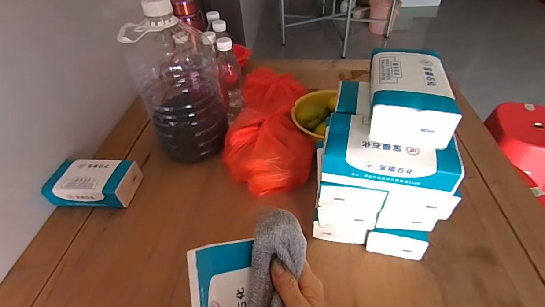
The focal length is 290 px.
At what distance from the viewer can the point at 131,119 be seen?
85.0cm

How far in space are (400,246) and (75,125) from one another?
75.7cm

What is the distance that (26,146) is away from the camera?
0.610 meters

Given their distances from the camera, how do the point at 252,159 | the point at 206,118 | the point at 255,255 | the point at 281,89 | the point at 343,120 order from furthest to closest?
the point at 281,89
the point at 206,118
the point at 252,159
the point at 343,120
the point at 255,255

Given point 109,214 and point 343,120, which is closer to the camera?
point 343,120

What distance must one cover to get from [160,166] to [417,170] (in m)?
0.556

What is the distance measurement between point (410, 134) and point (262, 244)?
0.691 feet

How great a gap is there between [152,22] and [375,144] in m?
0.443

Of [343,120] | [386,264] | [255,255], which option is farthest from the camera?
[386,264]

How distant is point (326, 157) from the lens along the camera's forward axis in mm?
363

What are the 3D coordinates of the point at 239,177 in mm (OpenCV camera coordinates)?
(-69, 50, 610)

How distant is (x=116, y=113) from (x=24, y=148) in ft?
0.825

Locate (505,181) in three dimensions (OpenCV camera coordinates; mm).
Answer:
(471, 56, 584)

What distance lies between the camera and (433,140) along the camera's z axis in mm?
337

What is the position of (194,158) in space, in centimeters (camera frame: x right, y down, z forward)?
(-17.5, 1.2, 66.7)

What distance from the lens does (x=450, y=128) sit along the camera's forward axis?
1.047 ft

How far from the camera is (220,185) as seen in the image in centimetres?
63.5

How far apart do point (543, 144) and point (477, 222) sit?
0.838m

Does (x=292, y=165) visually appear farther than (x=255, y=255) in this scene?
Yes

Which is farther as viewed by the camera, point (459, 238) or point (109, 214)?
point (109, 214)

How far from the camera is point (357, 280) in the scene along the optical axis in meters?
0.471

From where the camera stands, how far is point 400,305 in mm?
437

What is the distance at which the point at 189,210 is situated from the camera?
1.959ft
